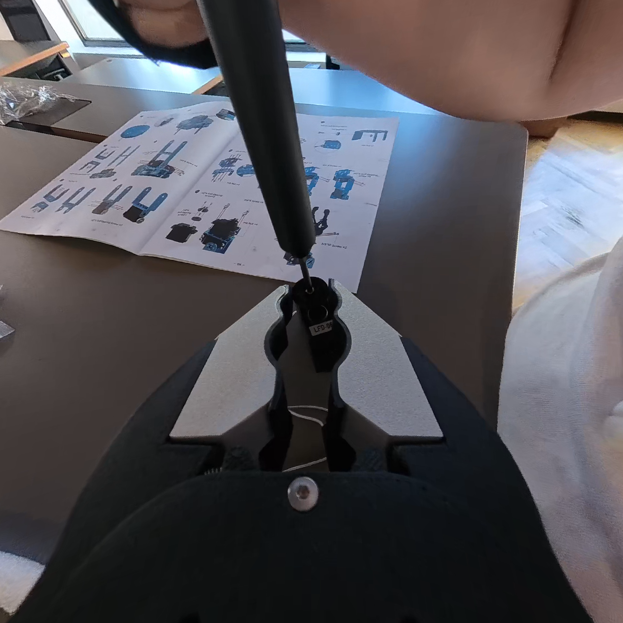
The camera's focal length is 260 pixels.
Can you tell how far the servo seen at column 320, row 332 is from the camera?
Answer: Roughly 13 cm from the viewpoint.
Can you tell how far the dark counter seen at column 134, row 337 is from the camera?
Answer: Roughly 20 cm from the viewpoint.
Can you tell how far the open manual seen at column 209, row 181 is from the camera?
Answer: Roughly 30 cm from the viewpoint.
Can you tell how far the screwdriver seen at column 267, row 134 is from the camera?
Answer: Roughly 7 cm from the viewpoint.
Can you tell how far pixel column 582, row 474 is from the camera?
Answer: Roughly 11 cm from the viewpoint.
